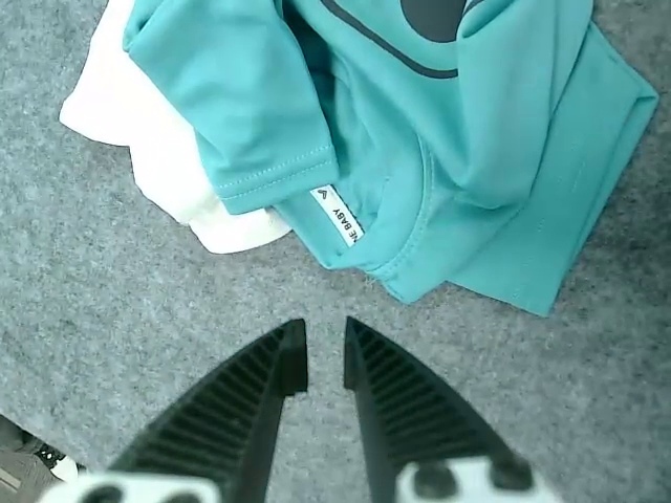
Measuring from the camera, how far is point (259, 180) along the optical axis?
21.8 centimetres

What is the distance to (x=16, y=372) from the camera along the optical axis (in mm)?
289

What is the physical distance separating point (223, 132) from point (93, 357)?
0.164 m

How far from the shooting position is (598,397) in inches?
8.81

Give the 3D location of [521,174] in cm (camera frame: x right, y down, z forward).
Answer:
(8.3, -3.4, 21.0)

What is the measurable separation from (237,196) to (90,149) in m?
0.108

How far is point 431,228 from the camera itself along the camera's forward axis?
0.223 m

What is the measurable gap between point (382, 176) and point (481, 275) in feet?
0.222

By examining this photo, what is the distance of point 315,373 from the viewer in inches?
9.96

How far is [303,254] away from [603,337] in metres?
0.150

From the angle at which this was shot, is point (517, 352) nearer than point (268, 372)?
No

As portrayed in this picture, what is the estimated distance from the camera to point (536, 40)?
187mm

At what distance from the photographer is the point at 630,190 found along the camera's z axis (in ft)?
0.707

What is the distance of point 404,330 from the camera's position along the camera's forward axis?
0.791ft

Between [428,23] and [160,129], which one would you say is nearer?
[428,23]

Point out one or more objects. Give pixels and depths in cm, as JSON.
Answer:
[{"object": "white shirt", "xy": [136, 126], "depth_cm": 22.8}, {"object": "teal shirt", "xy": [472, 158], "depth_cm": 19.7}]

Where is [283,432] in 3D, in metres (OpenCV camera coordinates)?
(-0.027, 0.098, 0.258)

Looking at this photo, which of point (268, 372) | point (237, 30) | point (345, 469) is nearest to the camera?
point (268, 372)
